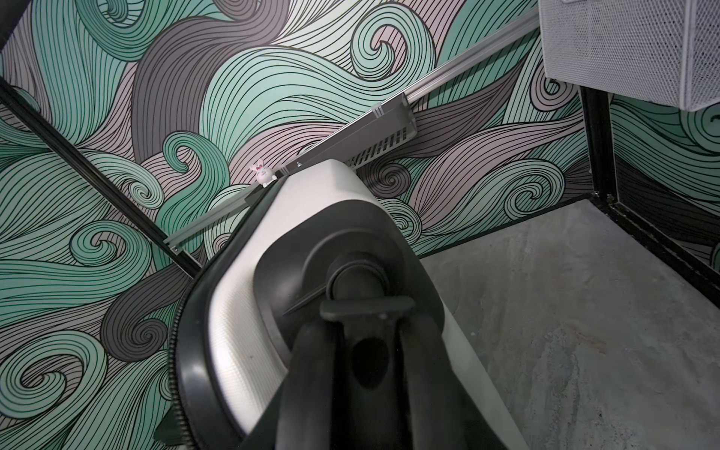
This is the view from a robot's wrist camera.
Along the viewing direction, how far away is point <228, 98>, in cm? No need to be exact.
58 cm
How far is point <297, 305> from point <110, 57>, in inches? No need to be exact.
32 in
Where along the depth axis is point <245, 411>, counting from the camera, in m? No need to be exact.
0.10 m
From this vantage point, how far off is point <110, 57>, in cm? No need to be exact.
57 cm
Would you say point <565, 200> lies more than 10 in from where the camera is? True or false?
true
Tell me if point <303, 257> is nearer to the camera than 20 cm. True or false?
true
